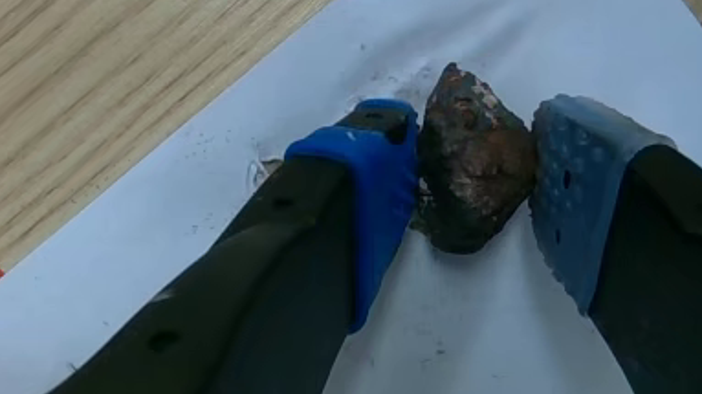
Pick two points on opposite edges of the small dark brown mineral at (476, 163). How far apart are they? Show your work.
Actual span ~ 2.8 cm
Edge pixels: (461, 254), (489, 86)
Apparent span = sqrt((489 - 461)**2 + (254 - 86)**2) = 170 px
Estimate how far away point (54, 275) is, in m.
0.11
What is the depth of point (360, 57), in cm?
12.0
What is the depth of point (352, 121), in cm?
12.1
